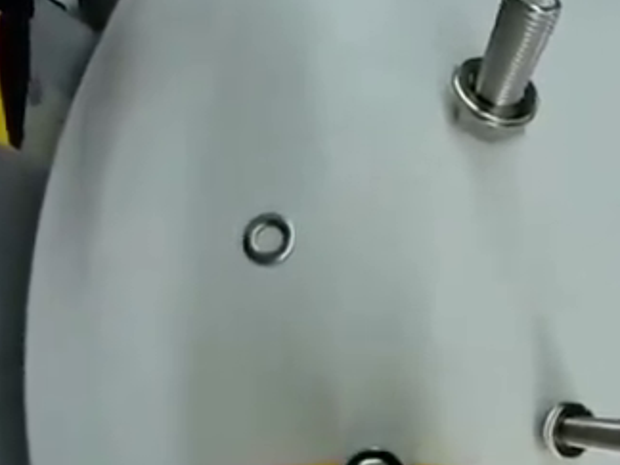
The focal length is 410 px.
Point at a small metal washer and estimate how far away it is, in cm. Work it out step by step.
Location: (263, 255)
Edge pixels: (243, 239), (293, 239)
Size in the image = 293 − 243 = 50 px
Actual size ≈ 1.9 cm
Depth = focal length × actual size / size in the image = 410 × 1.9 / 50 = 15.6 cm
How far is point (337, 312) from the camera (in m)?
0.14
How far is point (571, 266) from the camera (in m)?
0.14
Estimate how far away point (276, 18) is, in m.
0.17
